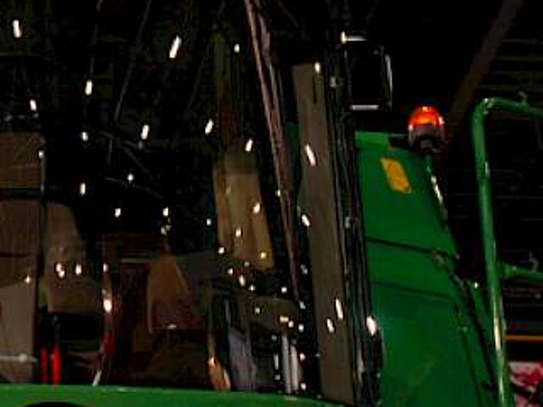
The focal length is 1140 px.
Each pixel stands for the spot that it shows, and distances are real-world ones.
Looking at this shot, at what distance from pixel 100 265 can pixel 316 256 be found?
0.62 m

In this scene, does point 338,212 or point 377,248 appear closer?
point 338,212

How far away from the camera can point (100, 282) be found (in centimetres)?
287

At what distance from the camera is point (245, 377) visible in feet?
9.31

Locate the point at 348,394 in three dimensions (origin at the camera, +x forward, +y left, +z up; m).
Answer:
(3.05, -0.20, -0.50)

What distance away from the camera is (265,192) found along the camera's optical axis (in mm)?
3204

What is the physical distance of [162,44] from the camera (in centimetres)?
340

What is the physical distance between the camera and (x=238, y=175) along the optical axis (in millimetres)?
3232

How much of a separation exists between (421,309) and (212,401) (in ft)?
6.82

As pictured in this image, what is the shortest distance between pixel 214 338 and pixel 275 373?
184 millimetres

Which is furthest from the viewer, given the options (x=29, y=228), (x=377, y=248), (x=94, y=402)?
(x=377, y=248)

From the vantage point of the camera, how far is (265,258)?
3.10m

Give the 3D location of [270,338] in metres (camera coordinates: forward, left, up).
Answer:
(2.94, 0.00, -0.35)

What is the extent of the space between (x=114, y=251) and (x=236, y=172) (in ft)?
1.49

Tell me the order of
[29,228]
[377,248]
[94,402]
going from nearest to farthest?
[94,402]
[29,228]
[377,248]

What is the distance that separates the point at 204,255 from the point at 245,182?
0.28 metres

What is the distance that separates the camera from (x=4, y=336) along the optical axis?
2.74 m

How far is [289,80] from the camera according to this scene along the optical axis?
137 inches

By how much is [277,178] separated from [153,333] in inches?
25.7

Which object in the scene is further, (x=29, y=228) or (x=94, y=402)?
(x=29, y=228)

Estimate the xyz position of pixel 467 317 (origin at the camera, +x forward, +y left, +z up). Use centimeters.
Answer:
(473, -77, -46)

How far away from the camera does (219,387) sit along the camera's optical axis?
2795 mm

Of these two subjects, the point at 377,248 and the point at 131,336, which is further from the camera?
the point at 377,248
